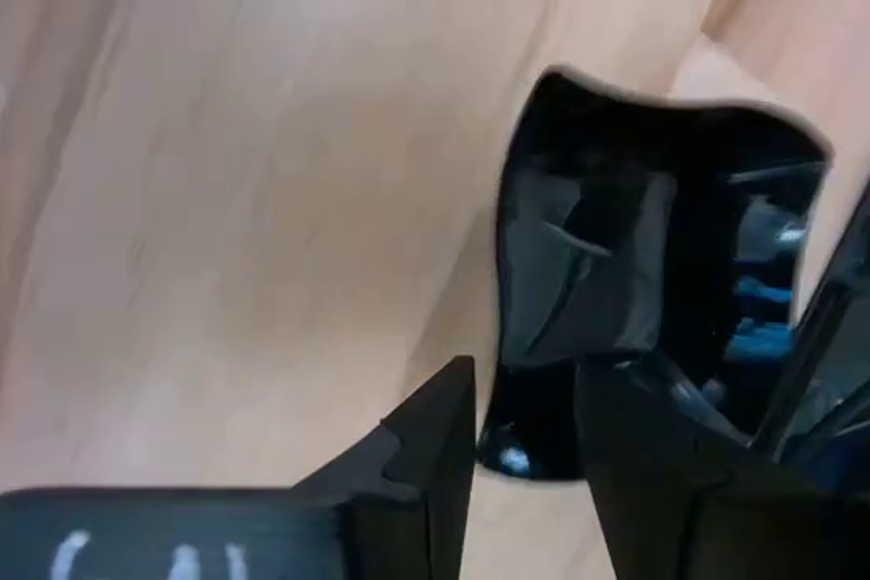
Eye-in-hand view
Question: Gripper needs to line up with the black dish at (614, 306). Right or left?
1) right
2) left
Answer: 1

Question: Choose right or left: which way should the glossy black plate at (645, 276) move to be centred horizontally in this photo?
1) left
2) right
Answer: 1

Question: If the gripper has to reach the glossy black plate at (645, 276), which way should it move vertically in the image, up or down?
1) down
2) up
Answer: 2

